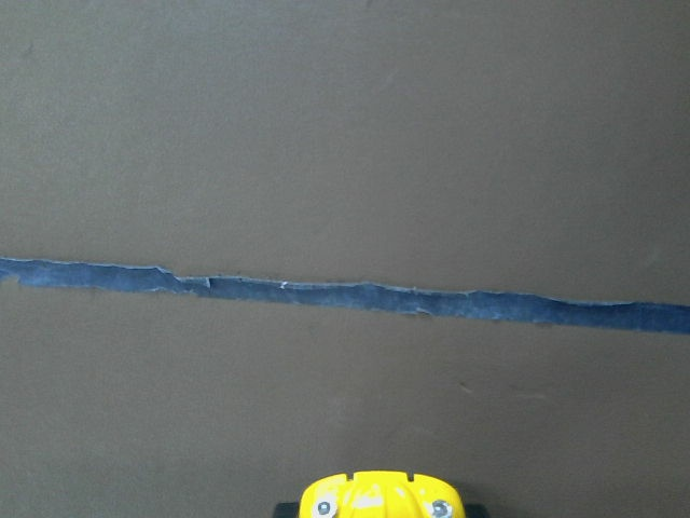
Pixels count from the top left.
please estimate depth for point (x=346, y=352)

17.2 cm

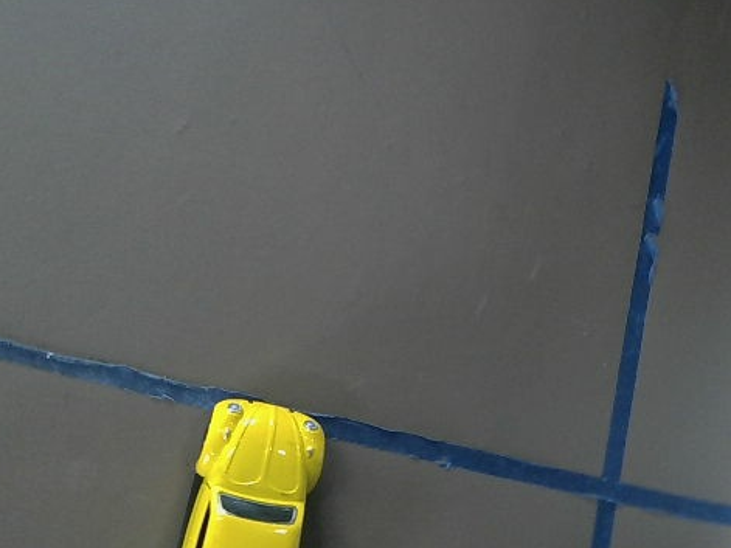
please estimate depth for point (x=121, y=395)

29.2 cm

